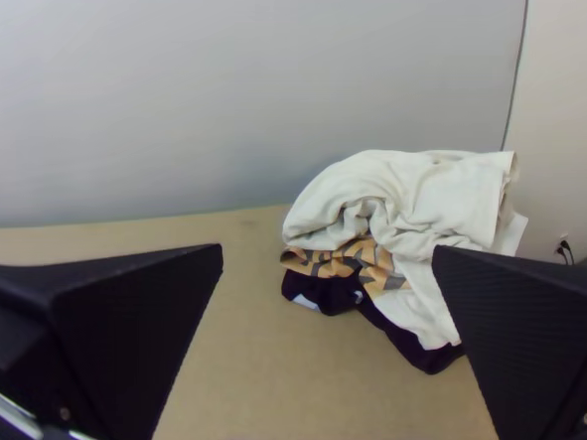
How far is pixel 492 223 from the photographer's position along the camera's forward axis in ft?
0.902

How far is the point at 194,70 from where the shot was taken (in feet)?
1.593

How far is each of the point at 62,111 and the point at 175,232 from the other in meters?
0.300

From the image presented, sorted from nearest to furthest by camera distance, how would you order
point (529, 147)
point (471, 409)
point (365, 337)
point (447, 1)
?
point (471, 409), point (365, 337), point (447, 1), point (529, 147)

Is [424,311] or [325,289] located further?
[325,289]

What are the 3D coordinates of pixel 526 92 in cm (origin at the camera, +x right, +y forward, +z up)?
(52.8, 60.2, 27.4)

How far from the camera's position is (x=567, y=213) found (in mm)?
933

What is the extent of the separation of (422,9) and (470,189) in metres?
0.373

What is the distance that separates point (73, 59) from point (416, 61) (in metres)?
0.601

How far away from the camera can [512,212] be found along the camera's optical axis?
340 mm

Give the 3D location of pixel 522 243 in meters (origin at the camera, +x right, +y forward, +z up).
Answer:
(0.758, 0.958, -0.108)

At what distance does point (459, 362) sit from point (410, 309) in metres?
0.110

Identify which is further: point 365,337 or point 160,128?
point 160,128

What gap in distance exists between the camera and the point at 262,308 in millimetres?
435

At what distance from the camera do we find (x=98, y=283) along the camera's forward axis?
5.7cm

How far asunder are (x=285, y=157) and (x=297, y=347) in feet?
1.134

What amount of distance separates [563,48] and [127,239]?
1.015m

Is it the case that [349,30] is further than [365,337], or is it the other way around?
[349,30]

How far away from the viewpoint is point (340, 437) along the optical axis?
298mm

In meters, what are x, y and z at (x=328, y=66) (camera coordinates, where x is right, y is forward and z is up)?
(0.054, 0.517, 0.251)

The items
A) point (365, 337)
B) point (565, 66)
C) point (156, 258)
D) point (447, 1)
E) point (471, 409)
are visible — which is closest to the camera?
point (156, 258)

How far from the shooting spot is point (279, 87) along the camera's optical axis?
1.733 feet

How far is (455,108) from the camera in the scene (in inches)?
23.82
